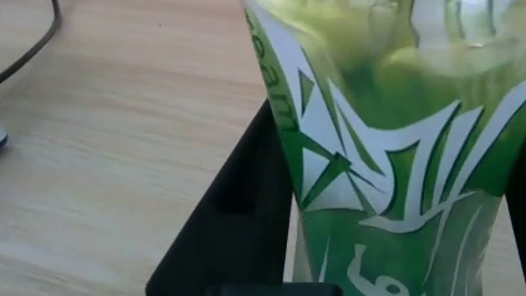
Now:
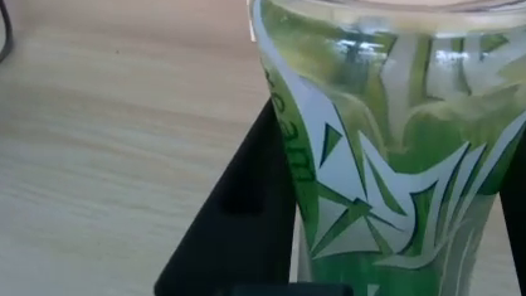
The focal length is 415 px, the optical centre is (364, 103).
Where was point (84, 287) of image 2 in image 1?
[152, 240]
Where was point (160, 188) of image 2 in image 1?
[213, 150]
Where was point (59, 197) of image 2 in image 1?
[119, 158]
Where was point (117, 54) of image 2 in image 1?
[160, 27]
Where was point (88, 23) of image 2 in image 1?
out of view
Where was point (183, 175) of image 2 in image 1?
[233, 138]
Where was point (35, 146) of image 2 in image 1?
[92, 113]
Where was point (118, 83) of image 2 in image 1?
[164, 54]
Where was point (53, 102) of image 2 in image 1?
[104, 72]
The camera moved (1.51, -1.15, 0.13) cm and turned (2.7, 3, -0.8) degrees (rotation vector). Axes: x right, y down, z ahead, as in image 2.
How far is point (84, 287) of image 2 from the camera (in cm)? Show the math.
Same point in image 1: (152, 240)
Lens distortion: small
Corrected for the turn = (152, 240) rotated by (-2.7, -3, 0.8) degrees = (118, 263)
Shift in x = 118 - 84 = 34 px
Pixels from centre = 118 - 364 = -246 px
Depth = (focal length × move right - pixels from centre × move ahead) / shift = (415 × 1.51 - (-246) × 0.13) / 34 = (626.65 - (-31.98)) / 34 = 658.63 / 34 = 19.4 cm
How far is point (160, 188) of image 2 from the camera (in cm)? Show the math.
Same point in image 1: (213, 150)
Lens distortion: small
Corrected for the turn = (213, 150) rotated by (-2.7, -3, 0.8) degrees = (186, 169)
Shift in x = 186 - 160 = 26 px
Pixels from centre = 186 - 364 = -178 px
Depth = (focal length × move right - pixels from centre × move ahead) / shift = (415 × 1.51 - (-178) × 0.13) / 26 = (626.65 - (-23.14)) / 26 = 649.79 / 26 = 25.0 cm
